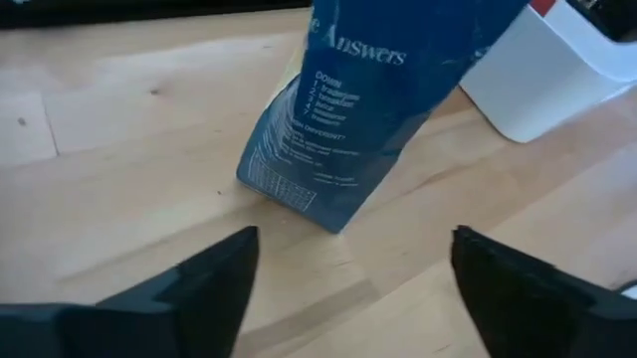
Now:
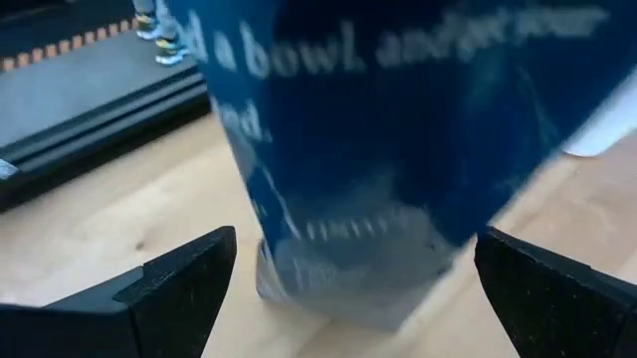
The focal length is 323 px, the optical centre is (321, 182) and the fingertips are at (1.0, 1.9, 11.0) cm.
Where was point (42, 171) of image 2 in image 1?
[57, 3]
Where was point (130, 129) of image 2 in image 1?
out of view
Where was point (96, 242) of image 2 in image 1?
[116, 77]
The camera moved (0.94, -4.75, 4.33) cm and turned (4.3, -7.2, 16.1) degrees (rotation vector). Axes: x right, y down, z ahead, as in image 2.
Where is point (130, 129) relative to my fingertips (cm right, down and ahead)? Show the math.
Same point in image 1: out of view, so can't triangulate
Depth ≈ 20.5 cm
Right of the camera = (x - centre x) * depth / focal length = (130 - 321) * 20.5 / 323 = -12.1 cm
Down from the camera = (y - centre y) * depth / focal length = (129 - 182) * 20.5 / 323 = -3.4 cm
Offset = (right, down, depth) - fingertips = (-12.1, -3.4, 20.5) - (1.0, 1.9, 11.0) = (-13.1, -5.3, 9.5) cm
Between the fingers? no
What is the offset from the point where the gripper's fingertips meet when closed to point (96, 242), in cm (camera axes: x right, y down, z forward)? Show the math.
Same point in image 1: (116, 77)
Lens distortion: small
Corrected for the turn = (116, 77) rotated by (-4.3, 7.2, -16.1) degrees = (155, 159)
Shift in y = 159 - 242 = -83 px
Pixels from centre = 159 - 182 = -23 px
Depth = (focal length * move down - pixels from centre * move ahead) / shift = (323 * (-4.75) - (-23) * 4.33) / (-83) = (-1534.25 - (-99.59)) / (-83) = -1434.66 / (-83) = 17.3 cm
Right of the camera ≈ -12.3 cm
Down from the camera ≈ 3.2 cm
Offset = (right, down, depth) - fingertips = (-12.3, 3.2, 17.3) - (1.0, 1.9, 11.0) = (-13.3, 1.3, 6.3) cm
Between the fingers? no
